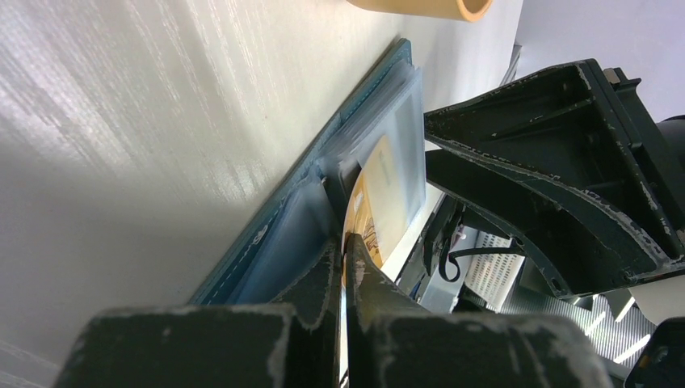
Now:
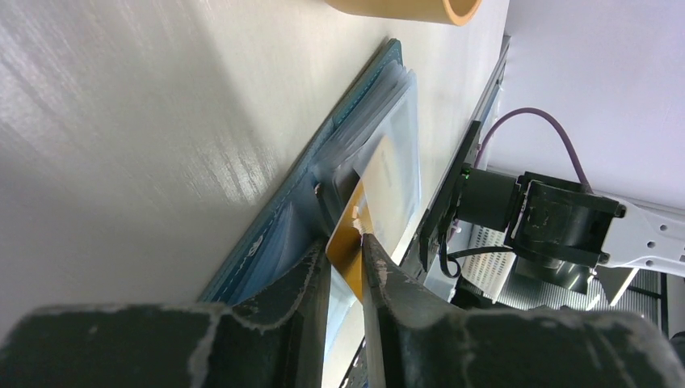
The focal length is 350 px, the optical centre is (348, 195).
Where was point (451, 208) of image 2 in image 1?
[457, 214]
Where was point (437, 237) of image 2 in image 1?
[441, 241]
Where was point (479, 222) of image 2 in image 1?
[481, 229]
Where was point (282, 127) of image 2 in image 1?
[291, 119]
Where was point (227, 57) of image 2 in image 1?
[241, 44]
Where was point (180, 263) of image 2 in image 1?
[183, 248]
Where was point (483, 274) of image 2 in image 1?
[486, 284]
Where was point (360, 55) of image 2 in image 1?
[372, 53]
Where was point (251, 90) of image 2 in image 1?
[263, 79]
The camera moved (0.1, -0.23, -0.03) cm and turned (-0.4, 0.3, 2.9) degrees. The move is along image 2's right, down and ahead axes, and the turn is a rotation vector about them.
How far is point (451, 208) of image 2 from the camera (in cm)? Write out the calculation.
In image 1: (457, 214)
Lens distortion: small
Corrected for the turn = (457, 214) rotated by (0.4, -0.3, -2.9) degrees = (456, 206)
Disparity in x = 456 - 451 = 5 px, too small to triangulate
Estimated depth ≈ 38.6 cm
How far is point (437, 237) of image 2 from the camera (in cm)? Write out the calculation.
In image 1: (441, 241)
Lens distortion: small
Corrected for the turn = (441, 241) rotated by (0.4, -0.3, -2.9) degrees = (441, 234)
Disparity in x = 441 - 437 = 4 px, too small to triangulate
Estimated depth ≈ 37.7 cm
